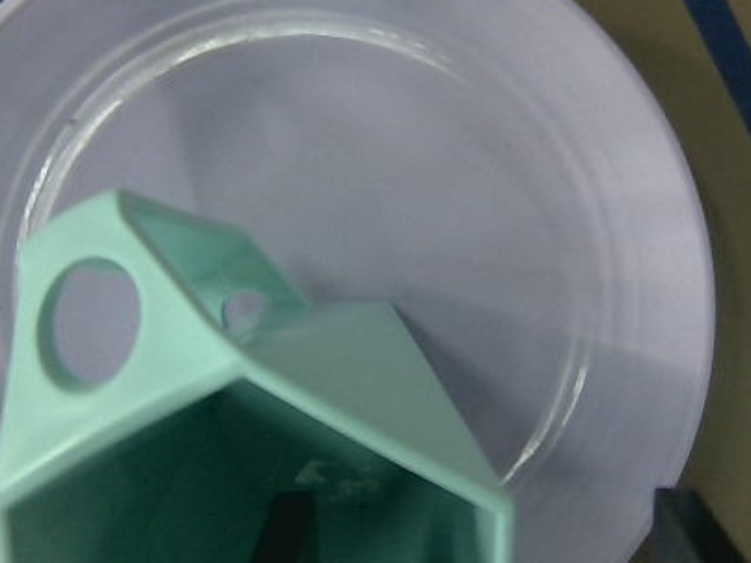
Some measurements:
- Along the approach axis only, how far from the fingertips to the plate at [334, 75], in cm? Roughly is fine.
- Approx. 9 cm.
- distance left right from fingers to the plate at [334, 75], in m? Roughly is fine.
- Left: 0.04 m.
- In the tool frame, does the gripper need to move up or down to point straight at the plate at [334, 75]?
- Up.
